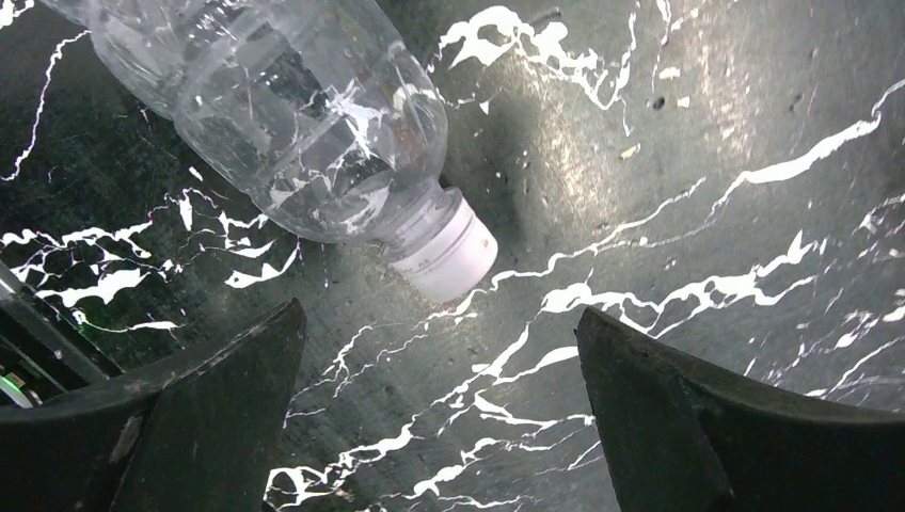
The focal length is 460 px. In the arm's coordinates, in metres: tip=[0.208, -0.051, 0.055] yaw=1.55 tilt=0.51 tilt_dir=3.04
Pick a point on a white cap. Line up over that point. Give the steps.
White cap: at (453, 257)
Spot straight below the gripper: (435, 270)
Gap right in the picture: about 0.005 m
Gap up in the picture: about 0.022 m
Picture right, in the arm's axes = (cos(yaw), sin(yaw)) = (cos(1.55), sin(1.55)) = (0.021, 1.000)
Picture up, in the arm's axes = (-sin(yaw), cos(yaw)) = (-1.000, 0.021)
Move = gap right * picture right + gap up * picture up = 0.005 * (0.021, 1.000) + 0.022 * (-1.000, 0.021) = (-0.022, 0.005) m
Goal = tip + move = (0.208, -0.051) + (-0.022, 0.005) = (0.186, -0.046) m
Length of the move = sqrt((-0.022)^2 + 0.005^2) = 0.023 m
Lined up to begin with (within 0.02 m)? 0.023 >= 0.02, so no
